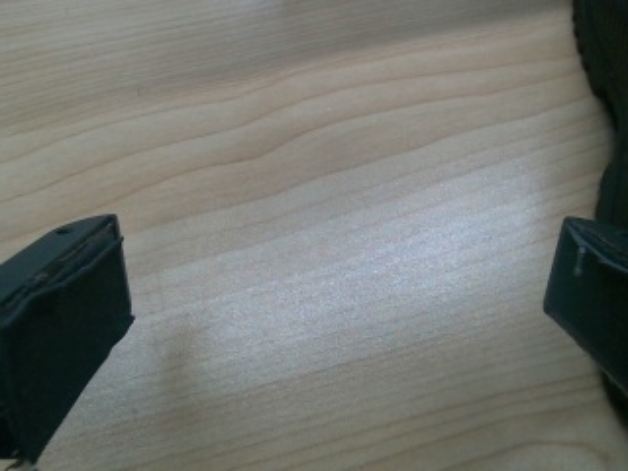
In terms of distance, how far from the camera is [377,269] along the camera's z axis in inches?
4.95

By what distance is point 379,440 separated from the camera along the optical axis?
0.105 m

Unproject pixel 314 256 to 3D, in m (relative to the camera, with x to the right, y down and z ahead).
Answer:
(0.000, 0.006, 0.127)

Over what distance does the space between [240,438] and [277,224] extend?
6.0 cm

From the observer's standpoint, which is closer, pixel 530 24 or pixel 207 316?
pixel 207 316

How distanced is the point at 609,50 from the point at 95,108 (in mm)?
180

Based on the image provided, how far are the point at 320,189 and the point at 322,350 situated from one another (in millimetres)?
51

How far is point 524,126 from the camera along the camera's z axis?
152mm

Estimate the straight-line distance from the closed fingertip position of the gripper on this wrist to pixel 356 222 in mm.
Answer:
22

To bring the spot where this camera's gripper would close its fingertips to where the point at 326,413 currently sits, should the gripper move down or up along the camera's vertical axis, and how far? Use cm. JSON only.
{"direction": "down", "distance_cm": 4.3}

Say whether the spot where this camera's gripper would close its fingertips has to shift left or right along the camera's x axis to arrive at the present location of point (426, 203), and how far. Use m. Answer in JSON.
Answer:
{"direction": "right", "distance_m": 0.027}

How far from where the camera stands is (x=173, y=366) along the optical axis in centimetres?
11.1

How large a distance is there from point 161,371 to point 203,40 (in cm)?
12.5

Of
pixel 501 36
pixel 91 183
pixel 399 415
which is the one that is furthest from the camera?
pixel 501 36

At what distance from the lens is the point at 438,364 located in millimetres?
114

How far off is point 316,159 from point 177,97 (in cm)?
5.6

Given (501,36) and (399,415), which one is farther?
(501,36)

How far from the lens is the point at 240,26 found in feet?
0.556

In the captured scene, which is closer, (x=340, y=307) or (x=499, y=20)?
(x=340, y=307)

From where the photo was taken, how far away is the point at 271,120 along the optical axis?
0.149 meters

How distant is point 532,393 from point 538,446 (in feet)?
0.041

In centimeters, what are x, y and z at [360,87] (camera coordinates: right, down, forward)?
(1.7, -5.5, 15.7)

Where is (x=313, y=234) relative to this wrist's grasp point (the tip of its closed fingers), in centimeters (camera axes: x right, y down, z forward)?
(-0.9, -0.2, 1.8)

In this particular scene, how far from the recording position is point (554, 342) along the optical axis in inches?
4.65

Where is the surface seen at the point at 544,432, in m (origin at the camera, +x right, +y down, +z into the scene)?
(0.058, 0.050, 0.108)

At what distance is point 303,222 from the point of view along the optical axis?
13.1 cm

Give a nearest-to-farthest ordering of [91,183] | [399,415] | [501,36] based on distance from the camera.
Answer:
[399,415] < [91,183] < [501,36]
